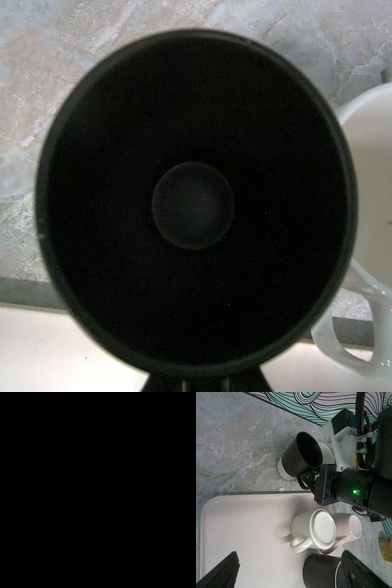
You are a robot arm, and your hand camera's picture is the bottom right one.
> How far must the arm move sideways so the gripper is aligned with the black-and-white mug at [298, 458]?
right 2.2 cm
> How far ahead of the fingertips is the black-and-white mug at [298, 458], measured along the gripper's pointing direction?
approximately 19.0 cm
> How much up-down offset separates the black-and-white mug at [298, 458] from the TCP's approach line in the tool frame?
up 4.3 cm
